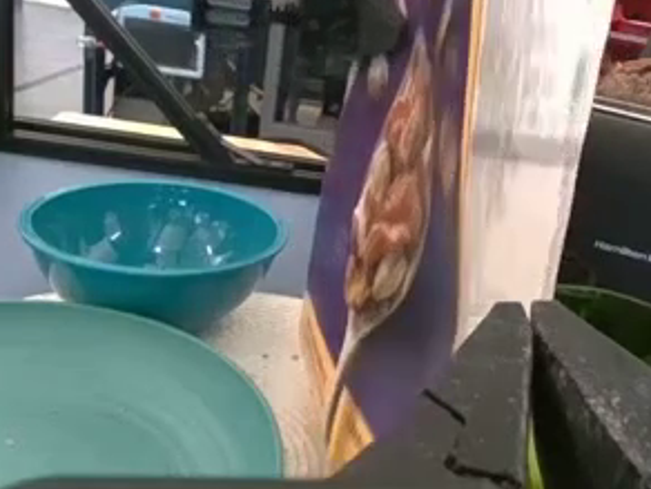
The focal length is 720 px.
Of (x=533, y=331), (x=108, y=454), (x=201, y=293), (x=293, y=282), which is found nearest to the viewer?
(x=533, y=331)

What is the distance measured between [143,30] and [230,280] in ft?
8.021

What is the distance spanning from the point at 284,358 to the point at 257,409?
0.371 ft

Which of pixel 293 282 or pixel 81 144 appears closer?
pixel 293 282

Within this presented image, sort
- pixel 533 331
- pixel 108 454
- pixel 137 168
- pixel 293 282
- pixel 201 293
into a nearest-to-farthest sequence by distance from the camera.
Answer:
1. pixel 533 331
2. pixel 108 454
3. pixel 201 293
4. pixel 293 282
5. pixel 137 168

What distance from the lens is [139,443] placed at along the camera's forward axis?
35.9 centimetres

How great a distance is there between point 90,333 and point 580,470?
361mm

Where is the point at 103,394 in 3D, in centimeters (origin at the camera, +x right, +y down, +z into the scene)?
(-10.7, 7.3, 38.5)

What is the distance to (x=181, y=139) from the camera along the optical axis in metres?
0.796

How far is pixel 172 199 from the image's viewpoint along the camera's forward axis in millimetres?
523

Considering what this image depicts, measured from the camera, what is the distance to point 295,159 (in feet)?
2.589

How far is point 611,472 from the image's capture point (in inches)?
2.48

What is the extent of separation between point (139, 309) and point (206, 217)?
11.8cm

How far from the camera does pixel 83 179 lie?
719mm

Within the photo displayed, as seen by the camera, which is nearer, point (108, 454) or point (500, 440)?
point (500, 440)

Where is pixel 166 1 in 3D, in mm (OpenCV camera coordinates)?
(-565, -883, 2710)

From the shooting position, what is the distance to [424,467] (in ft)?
0.195

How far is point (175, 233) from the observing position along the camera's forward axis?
517 millimetres

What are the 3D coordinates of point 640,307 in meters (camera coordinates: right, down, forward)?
(0.141, 0.028, 0.307)

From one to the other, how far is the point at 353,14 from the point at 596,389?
0.304m

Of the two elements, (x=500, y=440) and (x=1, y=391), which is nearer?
(x=500, y=440)

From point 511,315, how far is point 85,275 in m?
0.345

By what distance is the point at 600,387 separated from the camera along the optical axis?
7.2 cm
